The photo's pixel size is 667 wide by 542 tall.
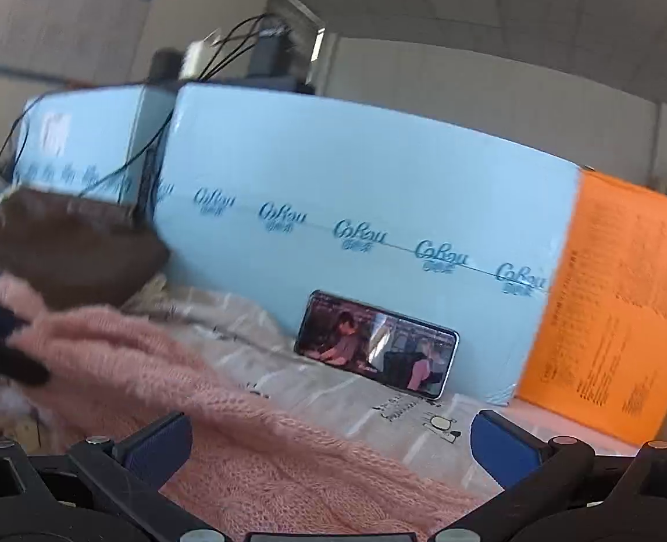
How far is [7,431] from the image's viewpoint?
0.190 metres

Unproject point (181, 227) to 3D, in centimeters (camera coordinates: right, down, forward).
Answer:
(-17.9, -5.3, 49.2)

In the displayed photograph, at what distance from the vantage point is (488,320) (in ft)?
1.338

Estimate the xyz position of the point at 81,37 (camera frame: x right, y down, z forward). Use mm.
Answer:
(-1384, -1338, 1866)

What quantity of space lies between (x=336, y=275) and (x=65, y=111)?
0.580 m

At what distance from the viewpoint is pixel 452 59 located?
11.375ft

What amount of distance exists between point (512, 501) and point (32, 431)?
25.8 centimetres

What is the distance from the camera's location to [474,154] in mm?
390

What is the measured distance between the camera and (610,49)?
2351 mm

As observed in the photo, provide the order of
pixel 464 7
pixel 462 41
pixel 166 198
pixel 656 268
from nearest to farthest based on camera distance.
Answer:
1. pixel 656 268
2. pixel 166 198
3. pixel 464 7
4. pixel 462 41

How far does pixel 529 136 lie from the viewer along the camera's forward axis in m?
3.241

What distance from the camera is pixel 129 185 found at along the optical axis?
539 mm

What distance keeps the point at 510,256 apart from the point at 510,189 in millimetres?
64

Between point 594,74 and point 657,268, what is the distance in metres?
3.497

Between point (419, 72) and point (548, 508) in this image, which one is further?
point (419, 72)

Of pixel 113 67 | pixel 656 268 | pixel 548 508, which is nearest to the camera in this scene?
pixel 548 508

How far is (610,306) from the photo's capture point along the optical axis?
0.399 metres

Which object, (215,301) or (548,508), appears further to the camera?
(215,301)

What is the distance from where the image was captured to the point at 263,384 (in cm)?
34.9

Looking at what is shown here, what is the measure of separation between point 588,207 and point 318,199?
29.1cm

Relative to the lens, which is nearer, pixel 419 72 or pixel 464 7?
pixel 464 7

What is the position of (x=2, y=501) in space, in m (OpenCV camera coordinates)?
(-0.057, 0.038, 0.050)

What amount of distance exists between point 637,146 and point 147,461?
3.884 metres
